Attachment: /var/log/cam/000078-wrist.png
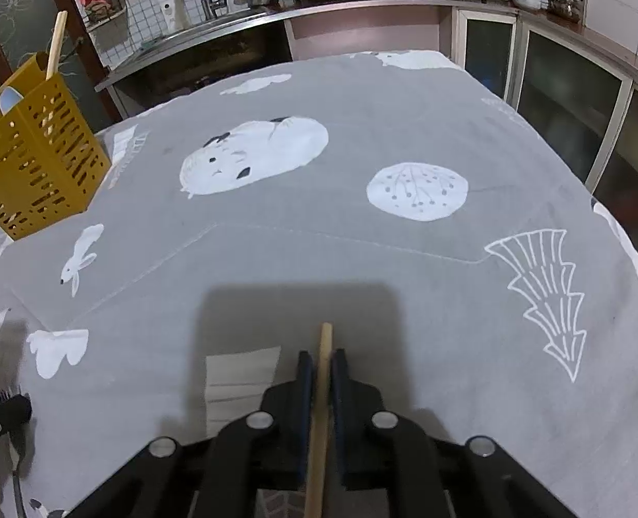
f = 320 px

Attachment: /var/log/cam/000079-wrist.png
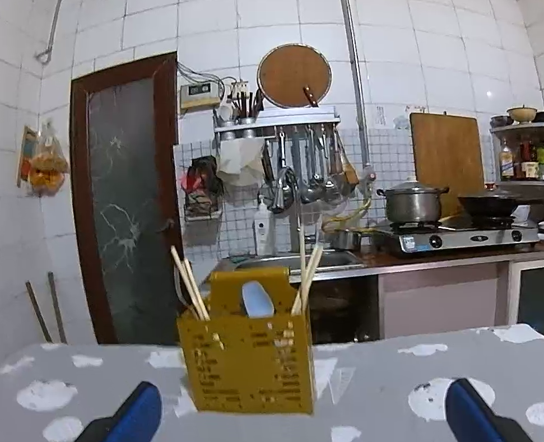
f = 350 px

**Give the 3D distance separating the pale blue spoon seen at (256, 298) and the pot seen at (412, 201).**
approx. 108.7cm

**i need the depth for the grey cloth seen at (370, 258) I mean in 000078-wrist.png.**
approx. 15.3cm

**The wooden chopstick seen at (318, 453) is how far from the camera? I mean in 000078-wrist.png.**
approx. 9.9cm

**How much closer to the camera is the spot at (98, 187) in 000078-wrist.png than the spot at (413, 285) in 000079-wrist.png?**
92.8cm

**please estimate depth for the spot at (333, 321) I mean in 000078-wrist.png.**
approx. 13.6cm

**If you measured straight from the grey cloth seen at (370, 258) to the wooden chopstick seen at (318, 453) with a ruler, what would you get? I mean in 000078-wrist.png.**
approx. 9.2cm

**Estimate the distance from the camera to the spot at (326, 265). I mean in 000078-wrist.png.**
approx. 15.4cm

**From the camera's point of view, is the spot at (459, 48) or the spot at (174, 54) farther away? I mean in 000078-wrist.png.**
the spot at (459, 48)

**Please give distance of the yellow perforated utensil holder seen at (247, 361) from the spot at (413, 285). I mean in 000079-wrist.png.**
approx. 98.9cm

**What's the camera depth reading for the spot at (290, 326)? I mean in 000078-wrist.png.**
approx. 13.8cm

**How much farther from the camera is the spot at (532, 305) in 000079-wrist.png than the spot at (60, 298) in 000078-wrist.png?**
96.8cm

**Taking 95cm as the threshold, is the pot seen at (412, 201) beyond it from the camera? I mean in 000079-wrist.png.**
yes

